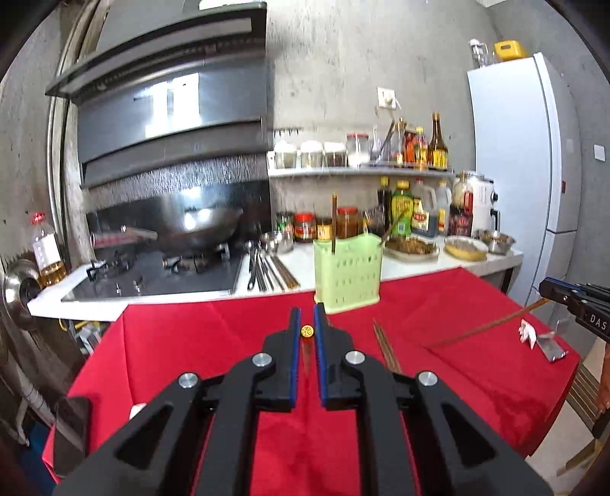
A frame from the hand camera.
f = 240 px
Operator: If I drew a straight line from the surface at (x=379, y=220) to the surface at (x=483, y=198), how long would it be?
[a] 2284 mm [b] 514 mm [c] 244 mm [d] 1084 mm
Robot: b
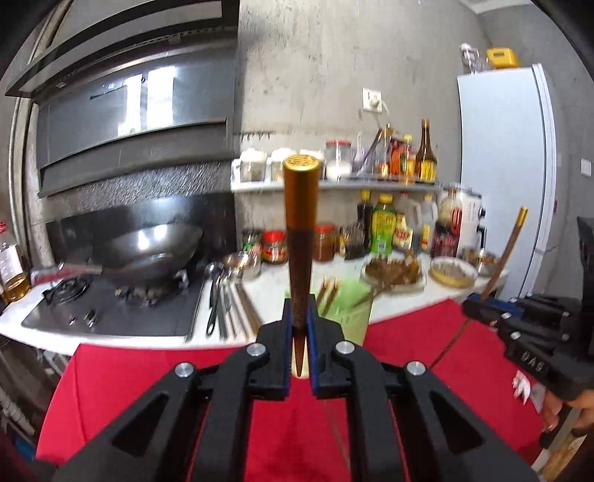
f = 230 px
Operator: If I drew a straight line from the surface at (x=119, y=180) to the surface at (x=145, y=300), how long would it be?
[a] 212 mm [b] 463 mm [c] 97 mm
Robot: b
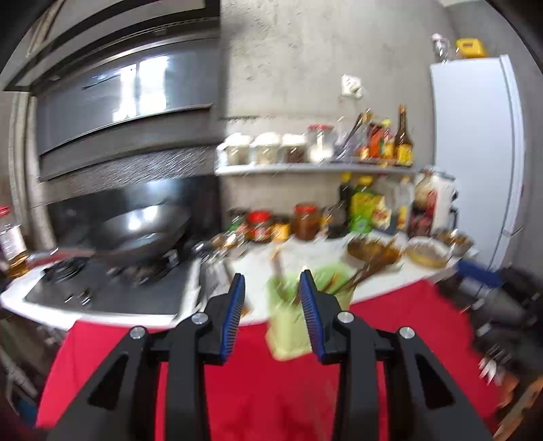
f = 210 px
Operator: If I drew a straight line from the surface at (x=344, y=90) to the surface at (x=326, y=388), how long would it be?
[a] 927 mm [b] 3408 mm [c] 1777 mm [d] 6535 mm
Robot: a
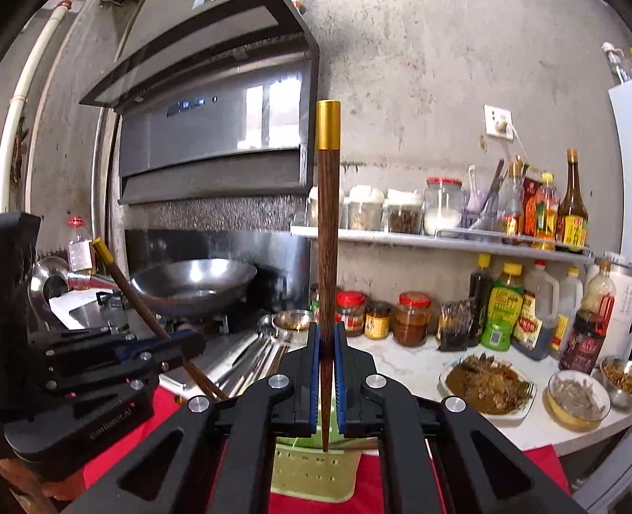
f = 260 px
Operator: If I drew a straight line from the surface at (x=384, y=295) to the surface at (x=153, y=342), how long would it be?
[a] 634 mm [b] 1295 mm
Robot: a
